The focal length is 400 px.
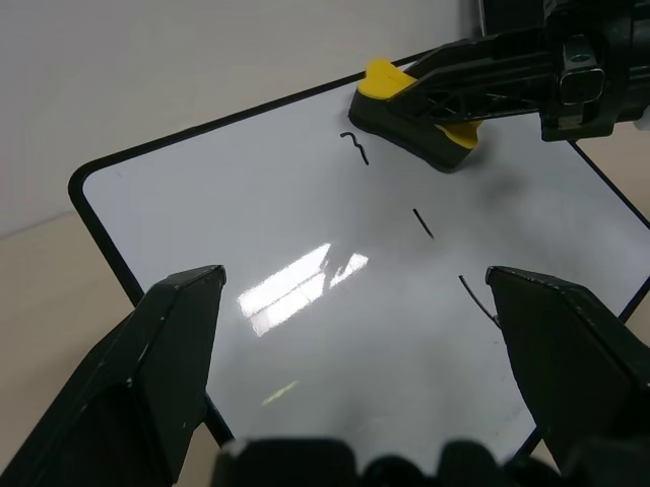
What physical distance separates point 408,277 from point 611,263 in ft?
0.443

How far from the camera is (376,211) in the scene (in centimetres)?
19.9

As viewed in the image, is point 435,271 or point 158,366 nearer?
point 158,366

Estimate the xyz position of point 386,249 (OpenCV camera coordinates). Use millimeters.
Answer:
(29, 2, 190)

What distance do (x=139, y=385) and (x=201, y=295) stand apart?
0.029 metres

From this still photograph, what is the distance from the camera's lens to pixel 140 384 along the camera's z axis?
0.199ft

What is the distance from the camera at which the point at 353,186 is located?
0.201m

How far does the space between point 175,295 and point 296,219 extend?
10.9 centimetres

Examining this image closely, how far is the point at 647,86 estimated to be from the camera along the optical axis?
156mm

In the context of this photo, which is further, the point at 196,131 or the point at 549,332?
the point at 196,131

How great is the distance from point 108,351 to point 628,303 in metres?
0.252

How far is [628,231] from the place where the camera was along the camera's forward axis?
247mm

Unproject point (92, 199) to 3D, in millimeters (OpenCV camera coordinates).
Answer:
(-85, -17, 145)

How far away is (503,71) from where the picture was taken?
16.5 centimetres

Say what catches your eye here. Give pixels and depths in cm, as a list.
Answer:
- eraser [385,119]: 20.2 cm

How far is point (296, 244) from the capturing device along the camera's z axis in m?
0.175

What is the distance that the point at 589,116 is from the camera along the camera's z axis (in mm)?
166
